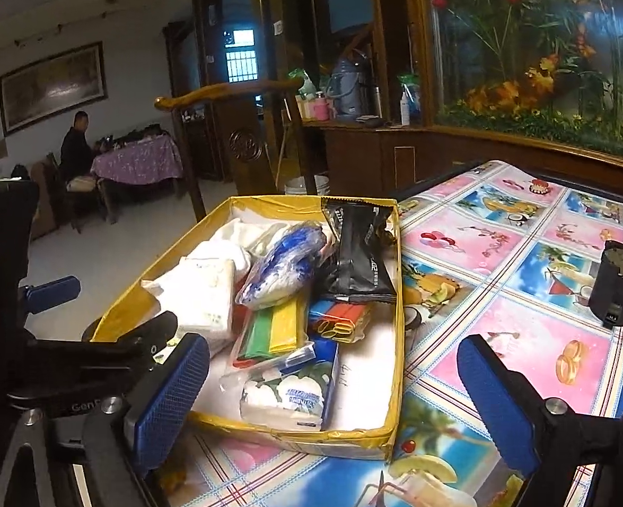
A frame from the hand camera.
Input: Report the depth value at the blue-and-white bag @ <280, 264>.
Output: 22.1 cm
Input: Distance of the fruit-print tablecloth @ <523, 249> from the lens?
Output: 34.8 cm
Input: Which one's further back, the spot at <70, 332> or the black pouch @ <359, 254>?
Output: The spot at <70, 332>
